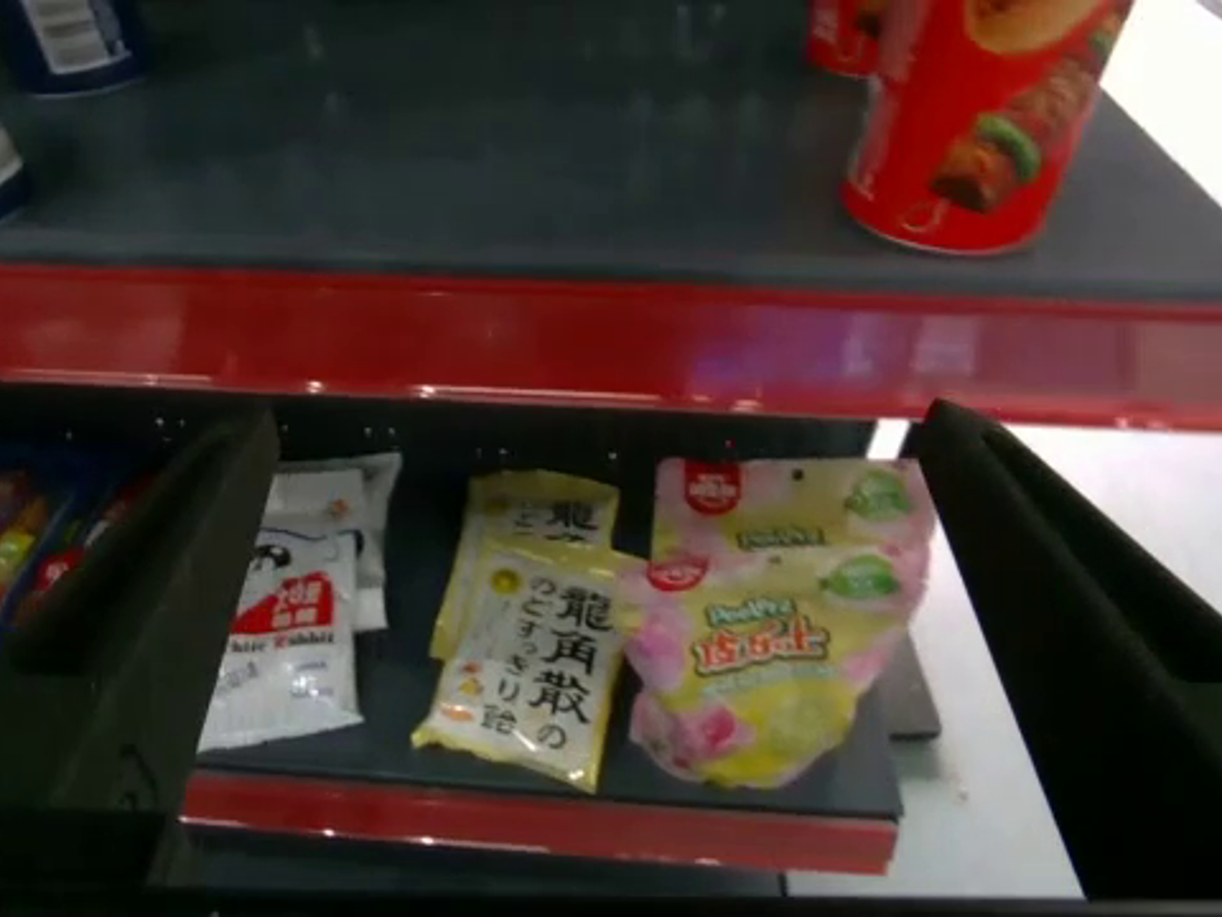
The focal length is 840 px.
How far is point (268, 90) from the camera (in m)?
0.389
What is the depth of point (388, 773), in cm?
58.4
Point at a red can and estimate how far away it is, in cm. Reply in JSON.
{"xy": [986, 75], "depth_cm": 23.1}
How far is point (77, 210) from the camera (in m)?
0.303
